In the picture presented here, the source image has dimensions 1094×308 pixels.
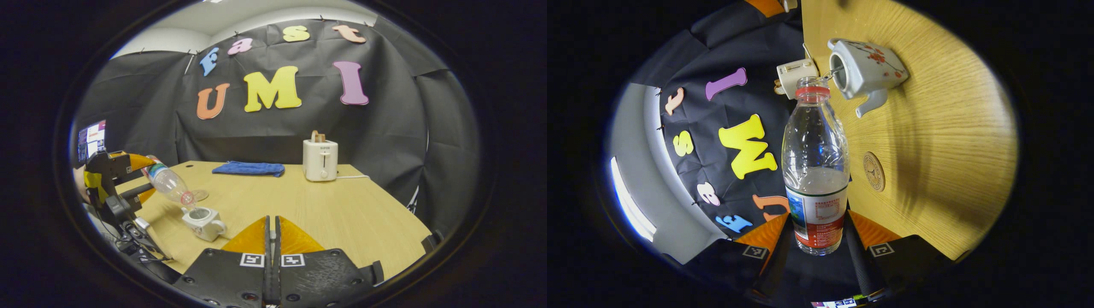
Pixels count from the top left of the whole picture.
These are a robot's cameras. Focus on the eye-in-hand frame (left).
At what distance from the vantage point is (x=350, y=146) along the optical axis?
643 millimetres

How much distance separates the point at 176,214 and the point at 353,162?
0.816 m

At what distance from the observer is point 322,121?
646 mm

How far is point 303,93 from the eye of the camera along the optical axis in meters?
0.651

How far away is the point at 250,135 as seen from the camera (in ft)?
2.608

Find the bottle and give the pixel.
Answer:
(169, 182)

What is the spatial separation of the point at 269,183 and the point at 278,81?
0.647 m

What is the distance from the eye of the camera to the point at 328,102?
1.980 feet

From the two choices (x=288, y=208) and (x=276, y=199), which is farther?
(x=276, y=199)

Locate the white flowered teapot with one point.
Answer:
(203, 222)

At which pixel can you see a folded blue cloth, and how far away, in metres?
(250, 167), 0.652 metres

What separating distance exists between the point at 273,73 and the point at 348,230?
0.913 meters

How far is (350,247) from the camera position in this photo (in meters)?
0.161

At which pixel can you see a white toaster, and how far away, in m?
(321, 160), 0.478 m

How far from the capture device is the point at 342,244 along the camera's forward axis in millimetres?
171

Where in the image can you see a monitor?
(90, 141)

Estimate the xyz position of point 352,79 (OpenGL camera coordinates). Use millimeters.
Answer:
(399, 456, -508)

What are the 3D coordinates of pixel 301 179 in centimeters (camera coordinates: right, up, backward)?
(10.8, -10.0, -54.9)

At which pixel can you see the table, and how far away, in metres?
(342, 205), 0.315 metres

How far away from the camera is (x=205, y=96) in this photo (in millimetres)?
897

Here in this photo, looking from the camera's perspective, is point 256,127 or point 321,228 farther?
point 256,127

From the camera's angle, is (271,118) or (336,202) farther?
(271,118)

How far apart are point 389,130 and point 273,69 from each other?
2.568 ft
